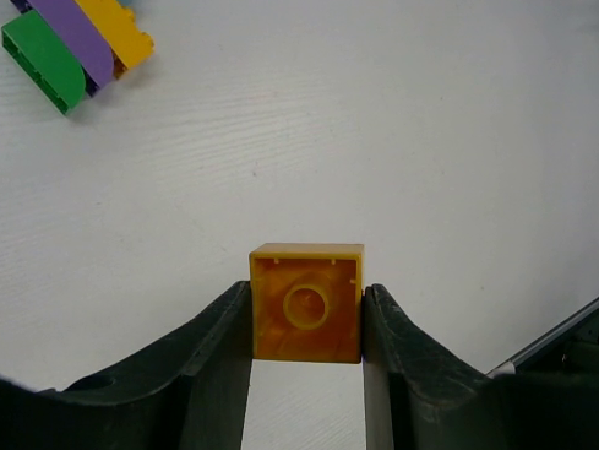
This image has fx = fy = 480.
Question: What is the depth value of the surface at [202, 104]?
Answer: The surface at [202, 104] sits about 0.324 m away.

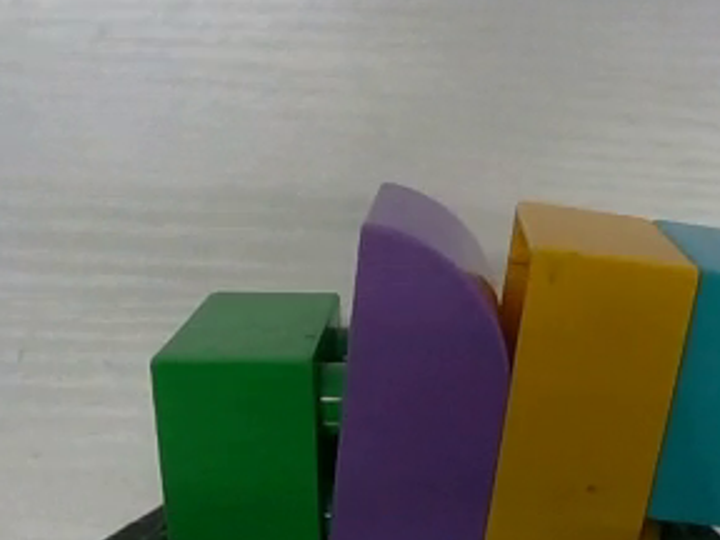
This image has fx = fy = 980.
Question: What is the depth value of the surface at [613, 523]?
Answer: The surface at [613, 523] sits about 0.111 m away.

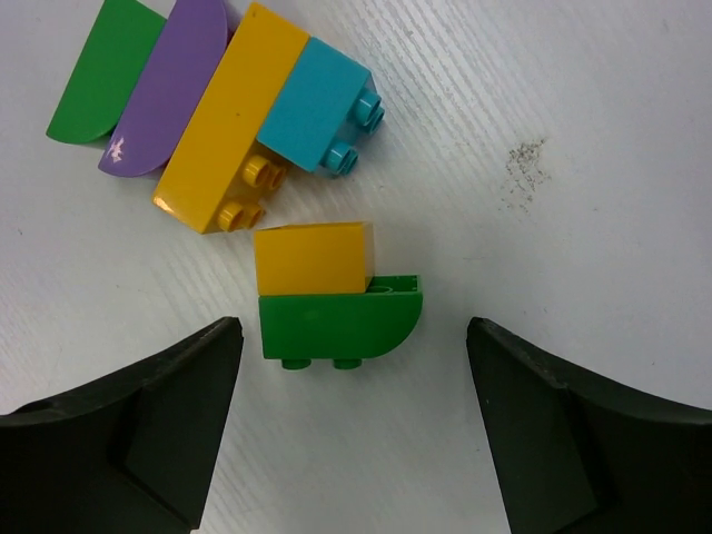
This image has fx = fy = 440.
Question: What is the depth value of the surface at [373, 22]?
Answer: The surface at [373, 22] sits about 0.143 m away.

